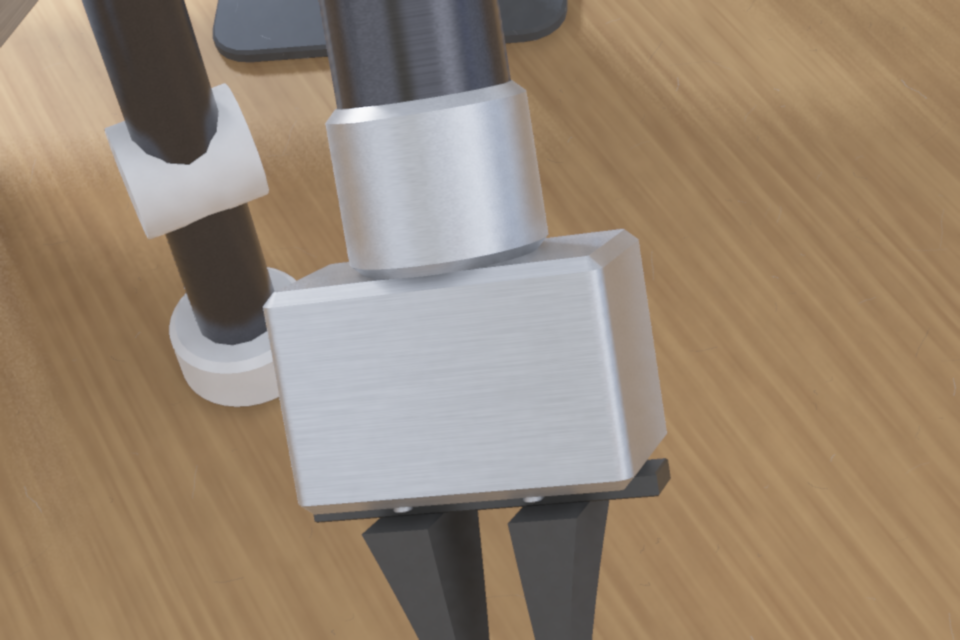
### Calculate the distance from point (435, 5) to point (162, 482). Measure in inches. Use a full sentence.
The vector from point (435, 5) to point (162, 482) has a length of 22.9 inches.

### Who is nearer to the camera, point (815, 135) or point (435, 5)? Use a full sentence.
For point (815, 135) versus point (435, 5), closer to the camera is point (435, 5).

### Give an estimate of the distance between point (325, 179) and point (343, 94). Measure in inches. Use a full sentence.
In the real scene, point (325, 179) and point (343, 94) are separated by 25.9 inches, point to point.

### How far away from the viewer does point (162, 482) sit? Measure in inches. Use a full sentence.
The camera's distance to point (162, 482) comes out to 39.5 inches.

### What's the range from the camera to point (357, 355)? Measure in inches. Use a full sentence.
Seen from the camera, point (357, 355) lies at a depth of 19.0 inches.

